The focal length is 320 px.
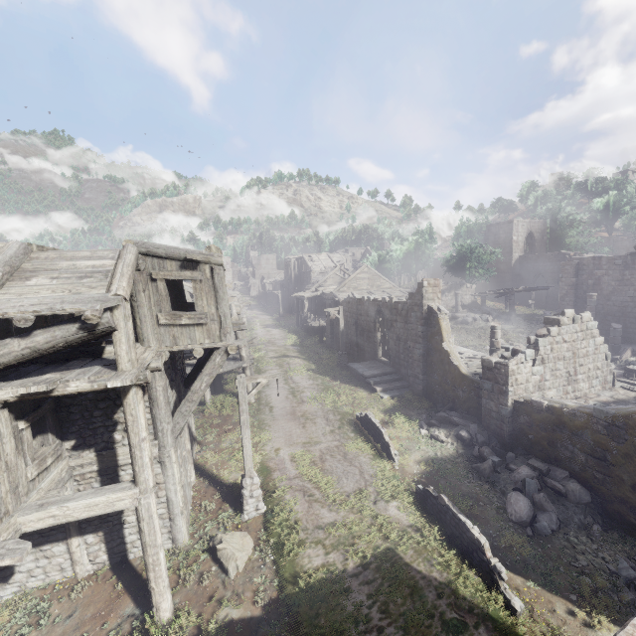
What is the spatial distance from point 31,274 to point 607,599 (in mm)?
15924

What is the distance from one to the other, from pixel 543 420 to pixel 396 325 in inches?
403

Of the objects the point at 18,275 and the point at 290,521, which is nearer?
the point at 18,275

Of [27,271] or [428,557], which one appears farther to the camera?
[428,557]

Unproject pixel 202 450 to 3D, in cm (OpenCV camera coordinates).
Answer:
(-528, 605, 1449)

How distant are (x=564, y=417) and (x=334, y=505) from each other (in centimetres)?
872

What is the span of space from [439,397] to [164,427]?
14.0 m

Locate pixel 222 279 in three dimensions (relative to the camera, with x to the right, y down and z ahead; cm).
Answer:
(-290, -116, 961)

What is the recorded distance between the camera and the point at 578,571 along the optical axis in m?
8.72

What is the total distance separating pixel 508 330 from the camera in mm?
28984

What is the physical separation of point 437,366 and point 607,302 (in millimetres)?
20061

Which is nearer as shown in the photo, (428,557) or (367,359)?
(428,557)

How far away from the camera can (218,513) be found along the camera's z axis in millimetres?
10992

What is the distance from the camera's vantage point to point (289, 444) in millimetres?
14312

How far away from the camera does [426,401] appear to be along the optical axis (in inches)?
703

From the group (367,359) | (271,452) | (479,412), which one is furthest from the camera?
(367,359)

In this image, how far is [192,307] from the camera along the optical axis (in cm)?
1359

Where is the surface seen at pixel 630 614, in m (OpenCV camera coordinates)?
(7.65, 7.26, 7.78)

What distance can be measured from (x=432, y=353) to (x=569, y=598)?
10972mm

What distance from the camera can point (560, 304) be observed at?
29625mm

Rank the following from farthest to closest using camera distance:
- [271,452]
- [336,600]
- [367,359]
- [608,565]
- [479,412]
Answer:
[367,359] → [479,412] → [271,452] → [608,565] → [336,600]

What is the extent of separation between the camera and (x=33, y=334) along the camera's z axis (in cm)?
639

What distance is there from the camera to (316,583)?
27.3 ft
